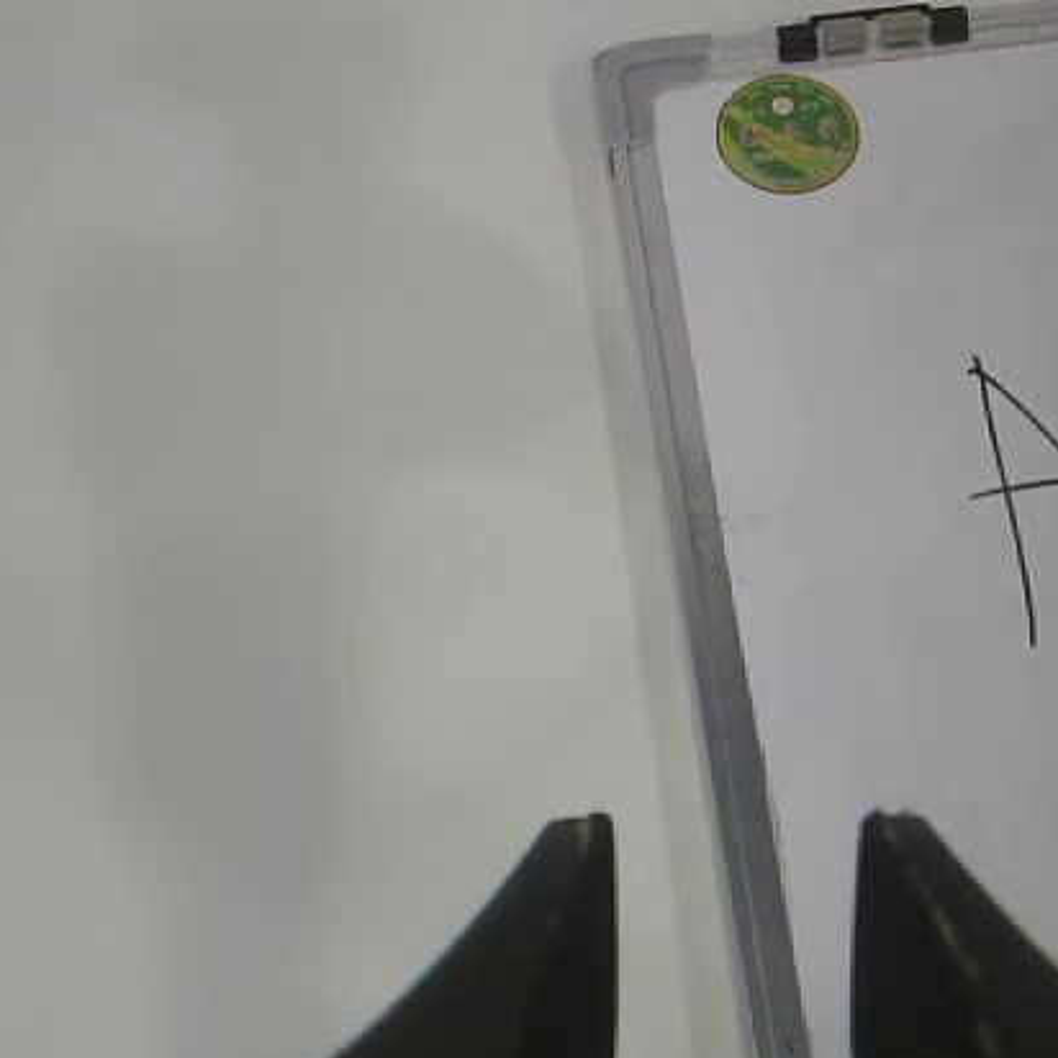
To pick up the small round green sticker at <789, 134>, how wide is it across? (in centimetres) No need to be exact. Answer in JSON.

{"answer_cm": 5}

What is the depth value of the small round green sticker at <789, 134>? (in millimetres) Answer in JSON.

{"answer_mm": 492}

